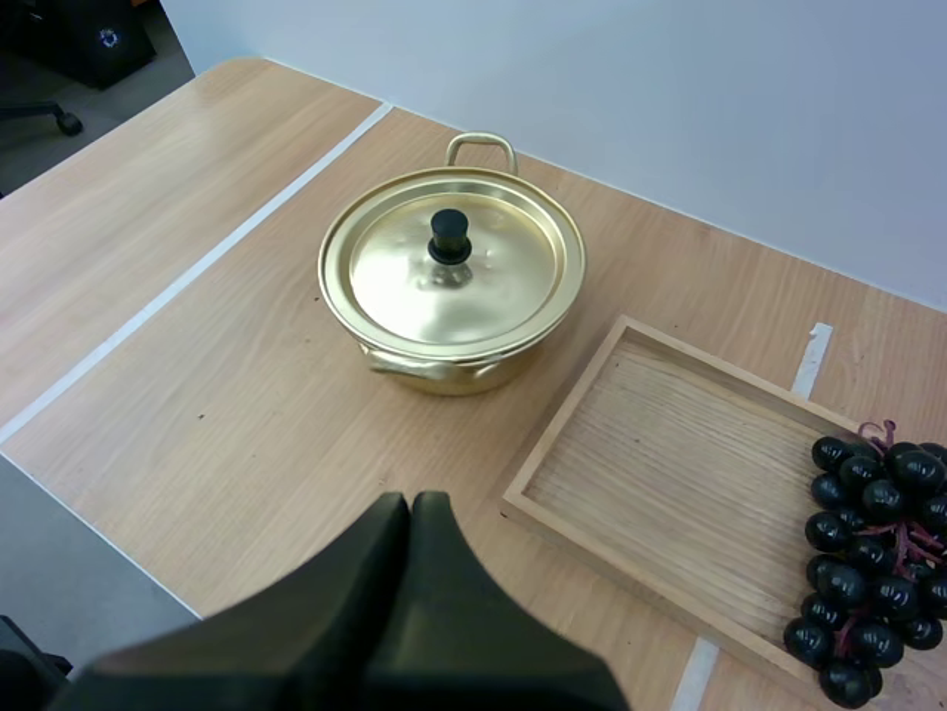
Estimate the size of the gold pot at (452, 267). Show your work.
True size ≈ 16.4 cm
Edges: (394, 179), (521, 368)
Size in pixels = sqrt((521 - 394)^2 + (368 - 179)^2) = 228 px
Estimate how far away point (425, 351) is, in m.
0.322
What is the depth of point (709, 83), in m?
0.400
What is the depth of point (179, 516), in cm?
34.7
